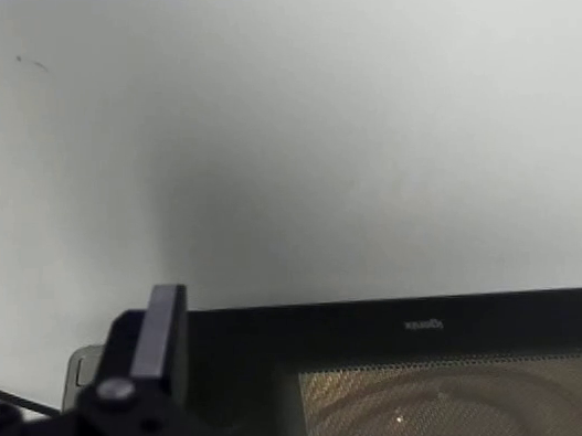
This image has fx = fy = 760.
Now find how far the spot at x=451, y=136 is from the spot at x=296, y=337. (Unit: m)

0.176

Now find how far the spot at x=252, y=32 is from the spot at x=364, y=328. (Unit: m)

0.229

Now find how far the spot at x=469, y=315 is from the spot at x=565, y=326. (Unit: m)

0.065

Can you tell how far the spot at x=565, y=326 is from the camera (m)?

0.548

Give me the difference in range between the spot at x=364, y=328 and the spot at x=252, y=32, the first being farther. (Unit: m)

0.110

What is the distance between the camera and the spot at x=296, y=337 (m)?

0.543

What's the range from the camera to the spot at x=451, y=136 (m)?

0.497

